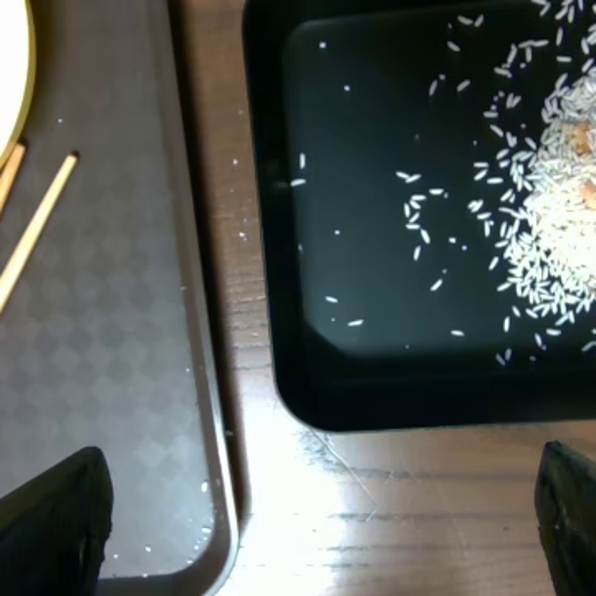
> What is the depth gap between the gripper fingertips and the black tray @ (345, 57), along the approach direction only? A rough figure will do. Reply in plain English.
19 cm in the pointing direction.
> Relative to the gripper's current aim, how far over and up or down is the black tray @ (345, 57)? A rough figure will do. Reply in plain English.
1 cm to the right and 7 cm up in the tool frame.
